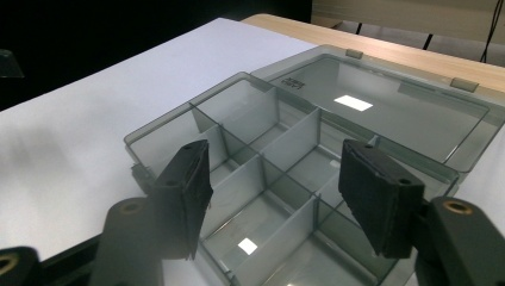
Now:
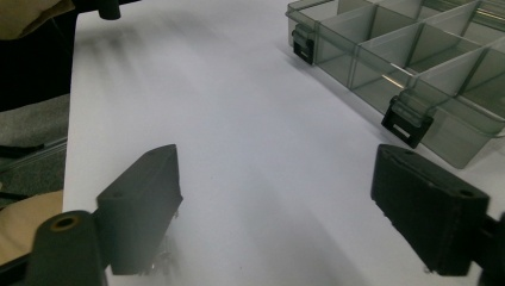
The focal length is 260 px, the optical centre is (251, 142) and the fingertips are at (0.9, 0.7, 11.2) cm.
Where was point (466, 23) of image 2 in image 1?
[317, 129]
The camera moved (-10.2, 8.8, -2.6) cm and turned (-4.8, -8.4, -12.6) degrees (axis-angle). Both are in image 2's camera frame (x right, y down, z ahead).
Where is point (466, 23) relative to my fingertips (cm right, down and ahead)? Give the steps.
Match in image 1: (317, 129)
Lens distortion: small
With the camera's turn undone = (317, 129) rotated by (4.8, 8.4, 12.6) degrees = (363, 126)
Parallax in x = 363 - 466 = -103 px
Pixels from centre = 363 - 251 = 112 px
Depth = (focal length * move right - pixels from centre * move ahead) / parallax = (260 * (-10.2) - 112 * (-2.6)) / (-103) = (-2652 - (-291.2)) / (-103) = -2360.8 / (-103) = 22.9 cm
Right of the camera ~ 19.1 cm
Down from the camera ~ -10.6 cm
Offset = (right, down, depth) - fingertips = (19.1, -10.6, 22.9) - (0.9, 0.7, 11.2) = (18.2, -11.3, 11.7) cm
Between the fingers? no
